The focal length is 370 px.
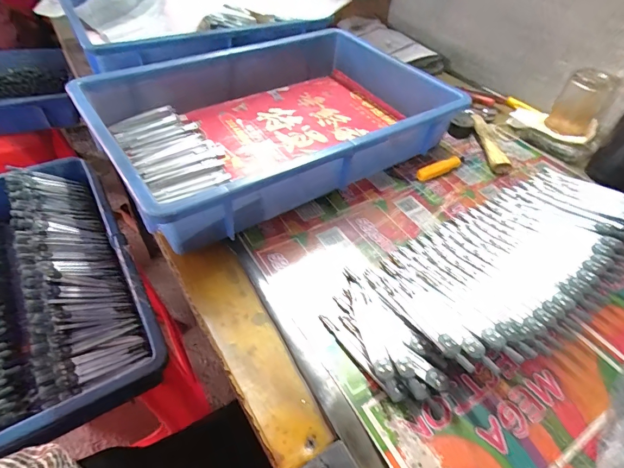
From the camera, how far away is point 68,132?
4.849 feet

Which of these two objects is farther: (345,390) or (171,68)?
(171,68)

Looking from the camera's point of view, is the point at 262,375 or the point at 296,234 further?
the point at 296,234

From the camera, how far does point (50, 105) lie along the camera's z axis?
71.0 centimetres

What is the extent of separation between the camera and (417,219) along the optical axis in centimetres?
44.1

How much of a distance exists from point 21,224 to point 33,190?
0.234ft

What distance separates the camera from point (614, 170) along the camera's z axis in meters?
0.491

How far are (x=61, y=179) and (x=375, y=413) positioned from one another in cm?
60.2

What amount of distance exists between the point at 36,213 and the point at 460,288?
570 millimetres

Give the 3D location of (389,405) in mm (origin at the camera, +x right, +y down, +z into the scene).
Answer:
(60, 133, 289)

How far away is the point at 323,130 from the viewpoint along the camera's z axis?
1.796ft

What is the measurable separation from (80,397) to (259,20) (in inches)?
23.42

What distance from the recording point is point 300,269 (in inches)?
14.75

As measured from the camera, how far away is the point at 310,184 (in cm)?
40.3

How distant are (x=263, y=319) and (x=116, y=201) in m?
1.054

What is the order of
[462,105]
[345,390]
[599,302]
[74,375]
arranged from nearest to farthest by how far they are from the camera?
[345,390], [599,302], [74,375], [462,105]

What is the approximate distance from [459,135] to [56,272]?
590mm

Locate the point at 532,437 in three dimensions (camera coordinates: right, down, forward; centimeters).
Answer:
(16.8, 15.5, 28.3)

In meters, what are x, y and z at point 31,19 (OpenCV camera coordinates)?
(-0.784, -0.598, 1.039)

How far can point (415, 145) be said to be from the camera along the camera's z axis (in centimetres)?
48.8

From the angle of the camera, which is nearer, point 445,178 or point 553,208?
point 553,208

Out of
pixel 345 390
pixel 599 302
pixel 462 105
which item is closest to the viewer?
pixel 345 390

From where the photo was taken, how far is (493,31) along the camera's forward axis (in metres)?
0.650
